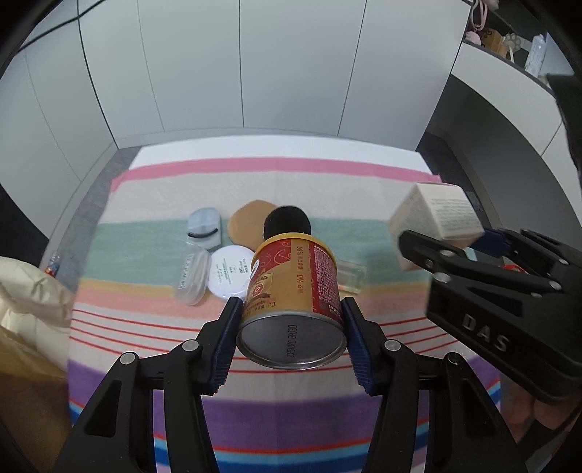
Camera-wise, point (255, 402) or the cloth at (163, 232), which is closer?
Point (255, 402) is nearer.
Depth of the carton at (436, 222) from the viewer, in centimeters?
Roughly 11.3 centimeters from the viewpoint.
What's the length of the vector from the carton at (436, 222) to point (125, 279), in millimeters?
My estimate is 295 millimeters.
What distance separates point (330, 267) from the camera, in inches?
About 4.9 inches from the camera.
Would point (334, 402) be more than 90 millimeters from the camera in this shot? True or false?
true
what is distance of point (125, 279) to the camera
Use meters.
Maybe 0.203 meters.
